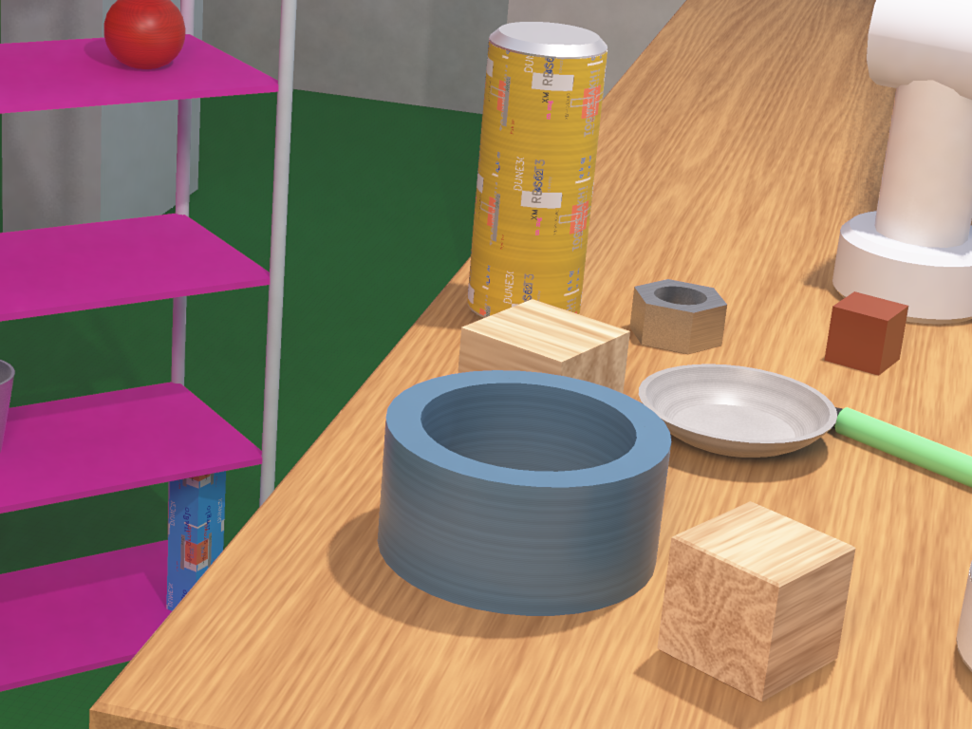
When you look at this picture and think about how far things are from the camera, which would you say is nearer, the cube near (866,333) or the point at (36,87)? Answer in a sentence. Of the cube near (866,333) and the point at (36,87), nearest the camera position is the cube near (866,333).
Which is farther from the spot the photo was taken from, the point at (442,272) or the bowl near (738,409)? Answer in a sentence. Of the two, the point at (442,272) and the bowl near (738,409), the farther is the point at (442,272).
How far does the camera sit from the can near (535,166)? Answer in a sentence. Measured from the camera, the can near (535,166) is 89.0 cm away.
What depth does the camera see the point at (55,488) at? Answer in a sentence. By my estimate, the point at (55,488) is 199.9 cm from the camera.
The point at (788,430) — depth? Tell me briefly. The depth at the point at (788,430) is 83.1 cm.
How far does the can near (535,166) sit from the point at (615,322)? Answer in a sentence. Taking depth into account, the point at (615,322) and the can near (535,166) are 9.6 cm apart.
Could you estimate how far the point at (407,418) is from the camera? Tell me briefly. The depth at the point at (407,418) is 70.1 cm.
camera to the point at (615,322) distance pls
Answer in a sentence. The camera is separated from the point at (615,322) by 94.5 cm.
